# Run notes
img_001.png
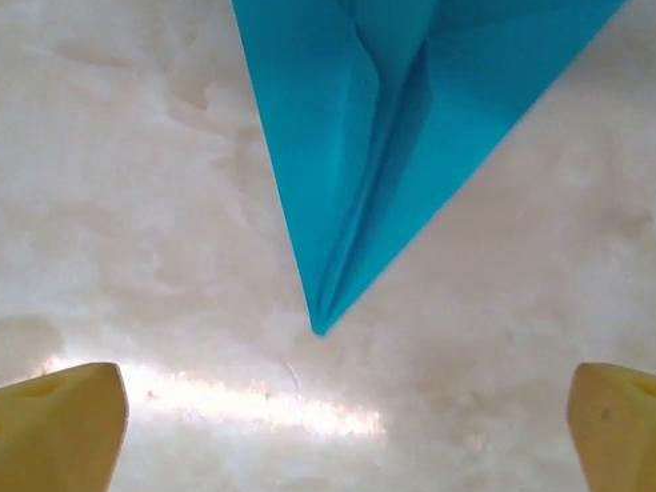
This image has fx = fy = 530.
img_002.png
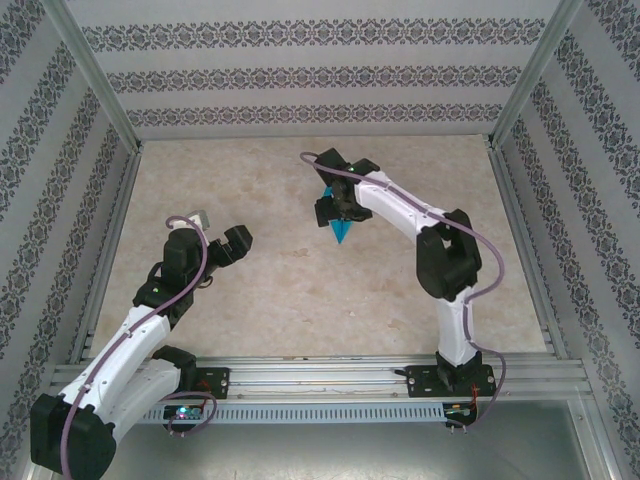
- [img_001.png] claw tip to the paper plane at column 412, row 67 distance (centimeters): 9.3
